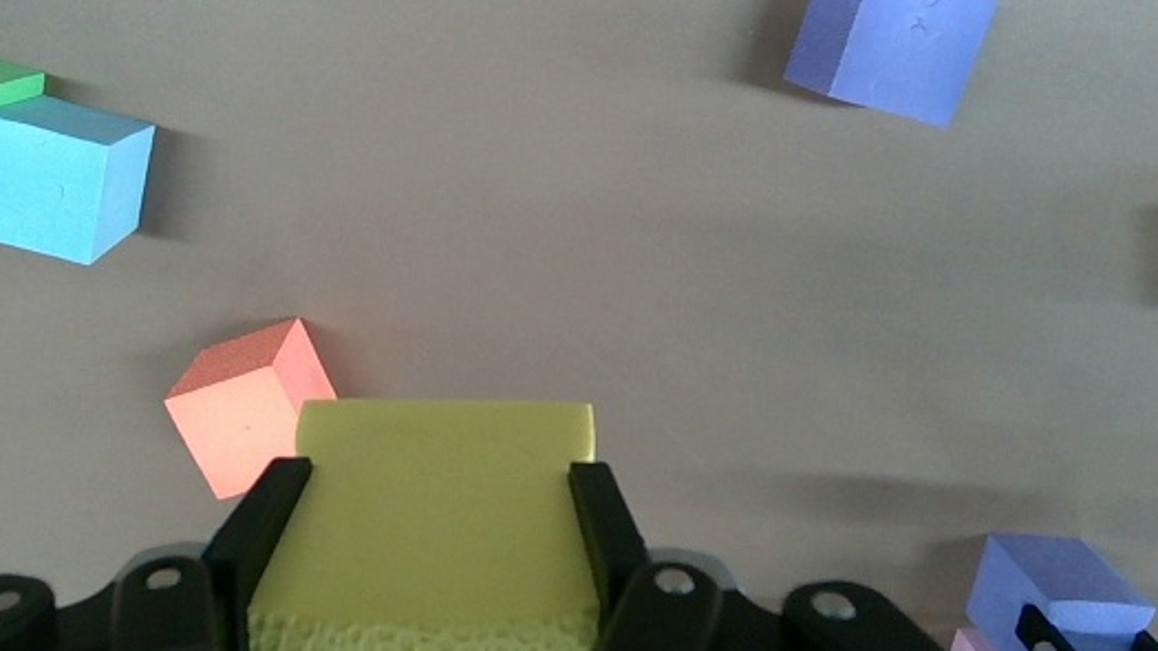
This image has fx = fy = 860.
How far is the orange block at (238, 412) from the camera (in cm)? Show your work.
Real size ≈ 8.0 cm
Edges: (186, 442), (322, 364)
Apparent size = sqrt((322 - 186)^2 + (442 - 364)^2) = 157 px
Depth = focal length * real size / apparent size = 860 * 8.0 / 157 = 43.8 cm
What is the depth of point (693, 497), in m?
0.51
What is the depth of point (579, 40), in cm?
43.7
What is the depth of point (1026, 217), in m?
0.47
